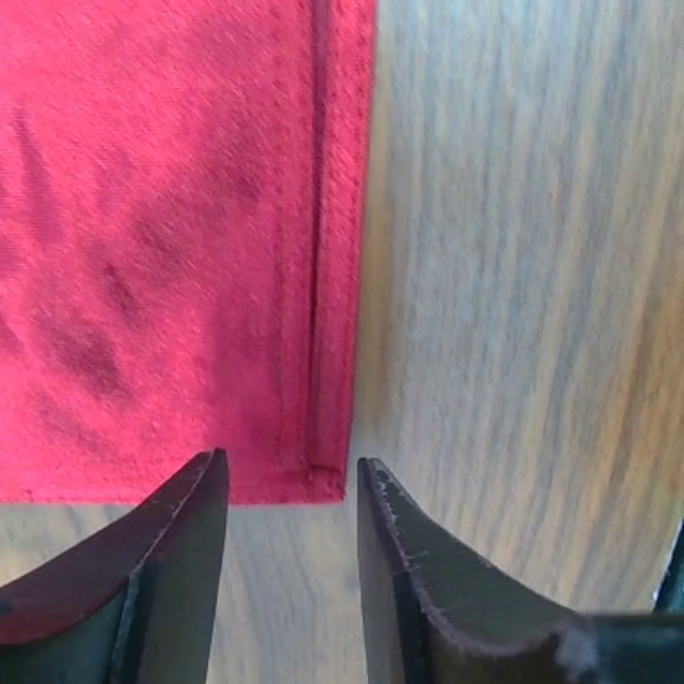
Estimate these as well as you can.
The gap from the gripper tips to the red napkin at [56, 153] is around 3 in.
